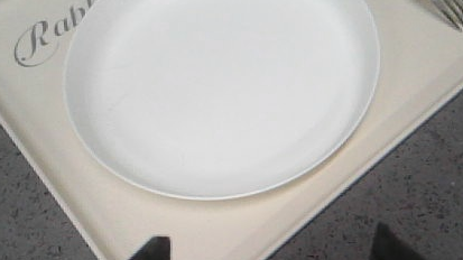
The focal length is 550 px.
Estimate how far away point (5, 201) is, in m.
0.312
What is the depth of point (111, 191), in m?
0.308
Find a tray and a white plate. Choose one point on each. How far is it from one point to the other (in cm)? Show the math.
Tray: at (9, 35), depth ≈ 36.9 cm
White plate: at (223, 65), depth ≈ 33.9 cm
Offset in the image plane ≈ 14.7 cm
Depth offset = 36.9 - 33.9 = 3.0 cm
Distance = sqrt(offset in the image plane^2 + depth offset^2) = sqrt(14.7^2 + 3.0^2) = 15.0 cm
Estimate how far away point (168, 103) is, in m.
0.330
